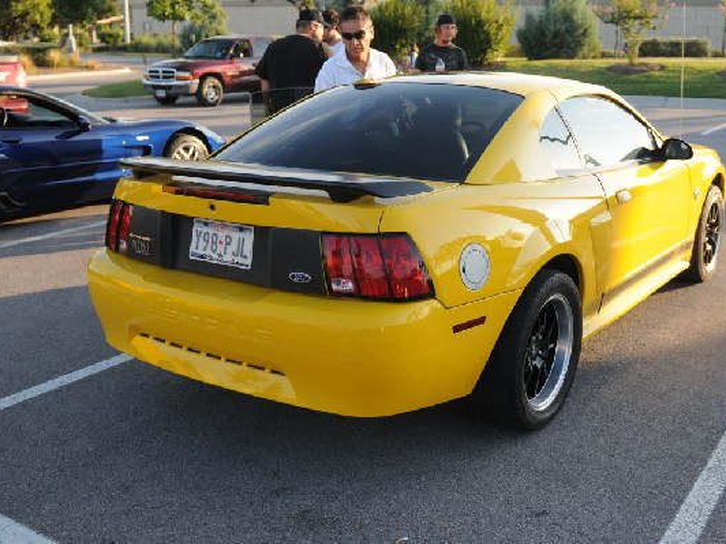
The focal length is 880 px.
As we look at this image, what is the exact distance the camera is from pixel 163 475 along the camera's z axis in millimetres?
3500

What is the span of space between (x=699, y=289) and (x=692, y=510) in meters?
3.23

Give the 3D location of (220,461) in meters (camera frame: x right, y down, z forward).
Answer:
(-0.58, 0.77, 3.61)

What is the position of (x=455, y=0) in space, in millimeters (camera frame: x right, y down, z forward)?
(3412, -10057, 32661)

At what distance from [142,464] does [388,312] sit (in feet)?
4.10

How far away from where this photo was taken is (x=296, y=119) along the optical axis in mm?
4480

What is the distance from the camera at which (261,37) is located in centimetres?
2396

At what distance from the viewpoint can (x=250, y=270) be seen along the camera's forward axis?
341 cm

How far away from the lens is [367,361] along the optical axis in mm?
3143

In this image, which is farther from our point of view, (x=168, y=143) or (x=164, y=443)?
(x=168, y=143)

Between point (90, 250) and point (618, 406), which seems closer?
point (618, 406)

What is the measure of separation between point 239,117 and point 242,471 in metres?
16.6

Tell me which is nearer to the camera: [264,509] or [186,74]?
[264,509]

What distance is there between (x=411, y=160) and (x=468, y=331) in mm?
926

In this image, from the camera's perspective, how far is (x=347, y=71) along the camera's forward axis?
22.5 feet

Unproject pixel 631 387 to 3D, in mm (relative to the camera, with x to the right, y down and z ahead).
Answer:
(1341, 580, 4394)

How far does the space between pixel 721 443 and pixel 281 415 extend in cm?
193

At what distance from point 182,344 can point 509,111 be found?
1.81 m

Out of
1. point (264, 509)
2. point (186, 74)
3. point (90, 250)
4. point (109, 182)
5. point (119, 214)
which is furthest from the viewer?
point (186, 74)

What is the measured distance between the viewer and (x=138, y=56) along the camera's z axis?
54861 millimetres

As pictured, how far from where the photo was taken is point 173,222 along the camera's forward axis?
3.67m

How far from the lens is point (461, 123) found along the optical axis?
404cm

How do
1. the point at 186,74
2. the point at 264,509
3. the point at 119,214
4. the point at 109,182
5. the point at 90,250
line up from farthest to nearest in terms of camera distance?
the point at 186,74 → the point at 109,182 → the point at 90,250 → the point at 119,214 → the point at 264,509
